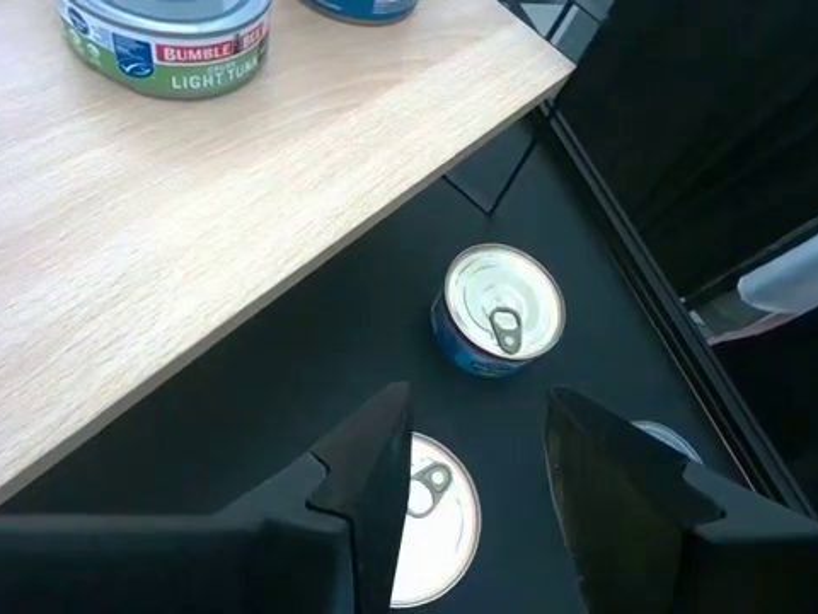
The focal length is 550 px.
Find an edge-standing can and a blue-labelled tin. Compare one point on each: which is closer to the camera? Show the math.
Edge-standing can: pixel (179, 50), depth: about 20.9 cm
Blue-labelled tin: pixel (498, 307), depth: about 36.2 cm
Depths: 20.9 < 36.2
Closer: edge-standing can
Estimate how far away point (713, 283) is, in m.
1.331
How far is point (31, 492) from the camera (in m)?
0.275
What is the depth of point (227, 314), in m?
0.193
